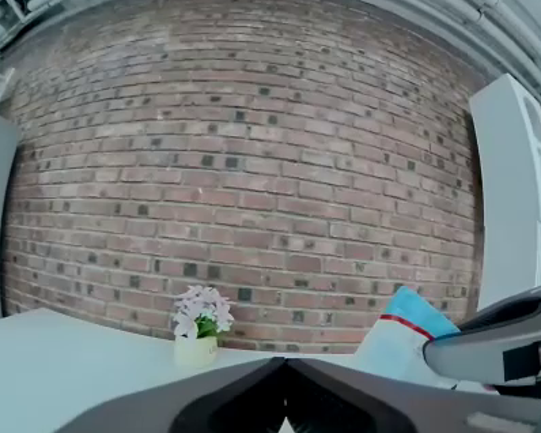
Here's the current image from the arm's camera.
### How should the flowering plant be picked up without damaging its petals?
Grip the pot gently, keeping it upright.

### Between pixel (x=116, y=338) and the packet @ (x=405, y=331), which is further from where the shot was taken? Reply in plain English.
It's pixel (x=116, y=338).

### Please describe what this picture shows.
The picture shows a white surface in front of a brick wall, with a small potted plant bearing pale flowers, a light blue and white item with a red stripe, and parts of a gripper at the edge of the view.

